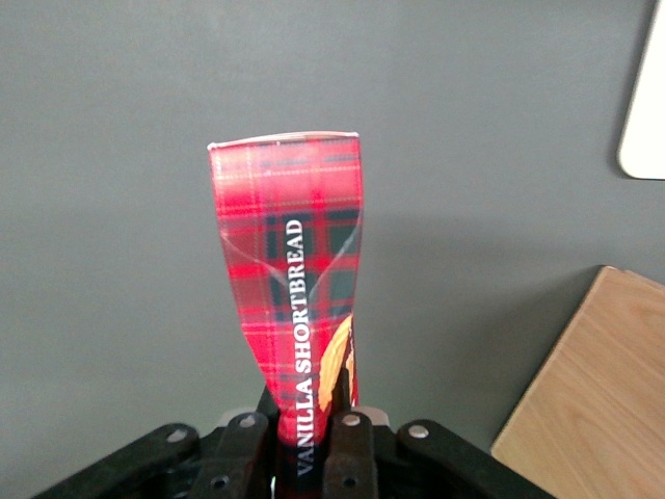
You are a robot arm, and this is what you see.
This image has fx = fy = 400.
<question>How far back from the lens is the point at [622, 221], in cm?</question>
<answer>55.0 cm.</answer>
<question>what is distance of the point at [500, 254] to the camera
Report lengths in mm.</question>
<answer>565 mm.</answer>
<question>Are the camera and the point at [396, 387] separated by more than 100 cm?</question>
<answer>Nope.</answer>
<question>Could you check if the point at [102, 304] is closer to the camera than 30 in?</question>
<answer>Yep.</answer>
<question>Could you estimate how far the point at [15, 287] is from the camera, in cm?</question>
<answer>58.2 cm.</answer>
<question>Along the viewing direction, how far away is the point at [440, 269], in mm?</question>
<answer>573 mm.</answer>
